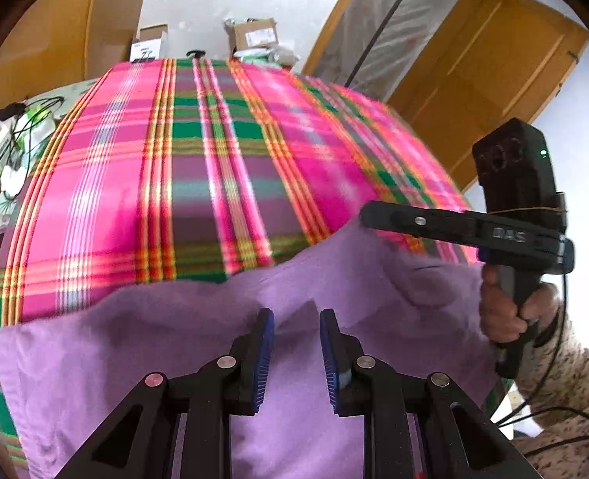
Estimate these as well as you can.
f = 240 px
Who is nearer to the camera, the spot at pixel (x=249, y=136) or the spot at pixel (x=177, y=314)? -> spot at pixel (x=177, y=314)
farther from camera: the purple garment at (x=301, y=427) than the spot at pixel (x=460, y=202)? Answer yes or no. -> no
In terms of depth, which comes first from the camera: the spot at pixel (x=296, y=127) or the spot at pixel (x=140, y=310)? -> spot at pixel (x=140, y=310)
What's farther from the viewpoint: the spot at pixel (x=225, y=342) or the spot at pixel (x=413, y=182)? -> spot at pixel (x=413, y=182)
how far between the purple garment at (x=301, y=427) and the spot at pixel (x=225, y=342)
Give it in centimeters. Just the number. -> 7.5
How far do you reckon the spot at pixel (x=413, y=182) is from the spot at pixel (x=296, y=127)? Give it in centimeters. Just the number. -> 21.4
